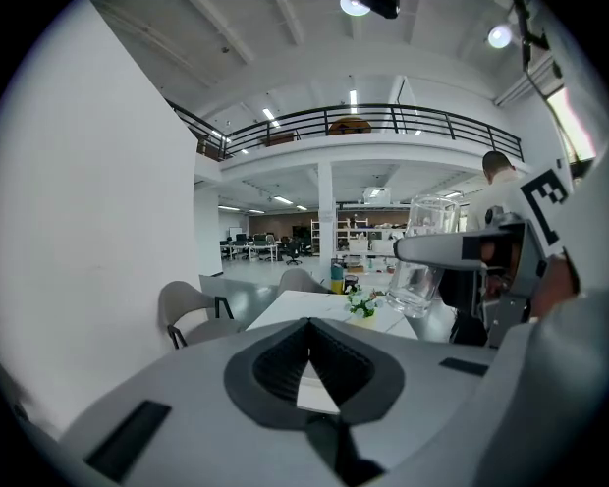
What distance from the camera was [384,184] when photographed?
12.128ft

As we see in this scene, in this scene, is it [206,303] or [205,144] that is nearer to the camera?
[206,303]

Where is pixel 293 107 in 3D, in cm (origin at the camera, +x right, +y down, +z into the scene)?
(-43.1, -522.8, 452.9)

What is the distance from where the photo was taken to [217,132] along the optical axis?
2825 millimetres

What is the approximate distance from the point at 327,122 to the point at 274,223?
4464 millimetres

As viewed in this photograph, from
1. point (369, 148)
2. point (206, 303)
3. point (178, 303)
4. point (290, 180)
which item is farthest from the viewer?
point (290, 180)

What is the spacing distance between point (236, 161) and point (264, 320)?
330.6 centimetres

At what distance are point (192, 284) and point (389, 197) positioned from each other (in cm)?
294.5

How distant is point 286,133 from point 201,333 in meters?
4.31

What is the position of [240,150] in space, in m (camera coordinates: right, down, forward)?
(-1.563, -2.264, 3.119)

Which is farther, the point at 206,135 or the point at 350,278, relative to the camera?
the point at 206,135

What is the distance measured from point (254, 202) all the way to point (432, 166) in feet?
19.13

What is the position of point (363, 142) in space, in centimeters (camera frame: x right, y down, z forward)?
(100.7, -171.2, 214.9)

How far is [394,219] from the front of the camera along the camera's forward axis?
570.5 cm

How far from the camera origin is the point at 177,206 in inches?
36.42

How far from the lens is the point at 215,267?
14.474ft

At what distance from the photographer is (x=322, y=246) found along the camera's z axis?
8.469ft

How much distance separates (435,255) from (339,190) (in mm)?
5243

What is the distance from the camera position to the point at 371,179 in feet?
12.30

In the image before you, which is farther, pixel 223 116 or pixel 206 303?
pixel 223 116

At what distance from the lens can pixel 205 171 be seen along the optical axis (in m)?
2.61

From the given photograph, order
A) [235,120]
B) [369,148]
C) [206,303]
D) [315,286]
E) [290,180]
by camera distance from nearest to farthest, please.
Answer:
1. [206,303]
2. [315,286]
3. [369,148]
4. [290,180]
5. [235,120]

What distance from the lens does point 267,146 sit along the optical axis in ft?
8.95
